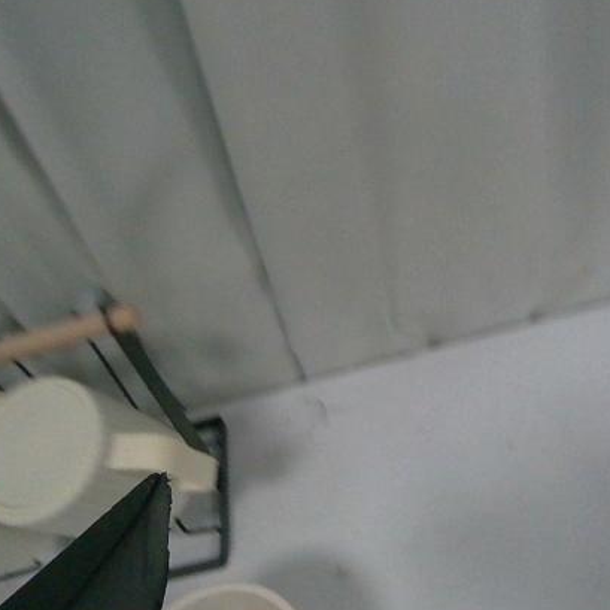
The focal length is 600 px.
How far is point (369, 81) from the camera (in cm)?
31.1
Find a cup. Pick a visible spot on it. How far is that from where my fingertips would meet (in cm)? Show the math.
Where the fingertips would meet: at (385, 477), depth ≈ 10.0 cm
Cup: at (61, 449), depth ≈ 30.9 cm
Ahead = object depth - fingertip depth = 30.9 - 10.0 = 20.9 cm
Right of the fingertips ≈ -15.3 cm
Down from the fingertips ≈ 3.3 cm
Distance = √(ahead² + right² + down²) = √(20.9² + (-15.3)² + 3.3²) = 26.1 cm
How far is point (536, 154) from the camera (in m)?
0.361
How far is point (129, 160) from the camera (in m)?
0.323
